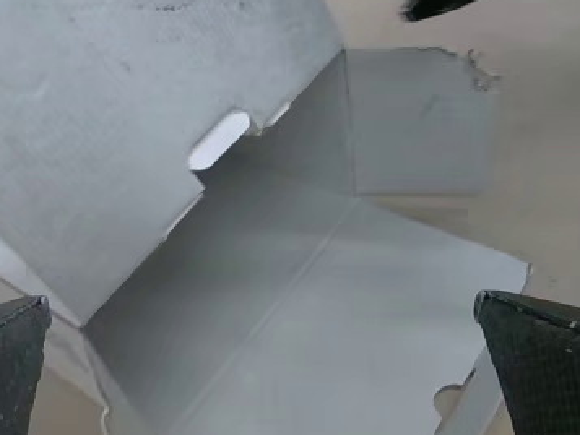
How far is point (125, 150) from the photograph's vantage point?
183 millimetres

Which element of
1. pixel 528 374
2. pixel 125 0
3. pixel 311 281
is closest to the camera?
pixel 528 374

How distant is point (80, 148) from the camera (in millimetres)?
174

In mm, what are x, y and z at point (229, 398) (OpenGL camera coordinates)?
(-23, -69, -238)

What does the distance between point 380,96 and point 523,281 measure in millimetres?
93

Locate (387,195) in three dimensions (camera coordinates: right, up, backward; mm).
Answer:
(44, 10, -299)

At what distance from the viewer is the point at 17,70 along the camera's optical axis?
16.4 centimetres

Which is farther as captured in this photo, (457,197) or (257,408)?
(457,197)

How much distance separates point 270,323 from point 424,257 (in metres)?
0.071

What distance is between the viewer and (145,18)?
190mm

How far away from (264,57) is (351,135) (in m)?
0.068

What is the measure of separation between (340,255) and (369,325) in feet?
0.126

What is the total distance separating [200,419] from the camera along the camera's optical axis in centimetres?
23.3

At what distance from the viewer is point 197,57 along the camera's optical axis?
202 millimetres

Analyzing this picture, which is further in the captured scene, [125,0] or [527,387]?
[125,0]

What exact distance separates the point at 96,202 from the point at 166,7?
2.53 inches

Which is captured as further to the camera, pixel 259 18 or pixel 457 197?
pixel 457 197

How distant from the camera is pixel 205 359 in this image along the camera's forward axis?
0.251 metres

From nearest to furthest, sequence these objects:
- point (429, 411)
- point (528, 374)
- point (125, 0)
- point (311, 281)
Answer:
point (528, 374)
point (125, 0)
point (429, 411)
point (311, 281)

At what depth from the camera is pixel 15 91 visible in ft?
0.537

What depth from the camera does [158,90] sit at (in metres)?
0.192

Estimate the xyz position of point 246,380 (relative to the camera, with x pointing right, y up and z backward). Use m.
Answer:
(-0.017, -0.063, -0.243)

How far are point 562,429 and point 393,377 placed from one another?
0.161m
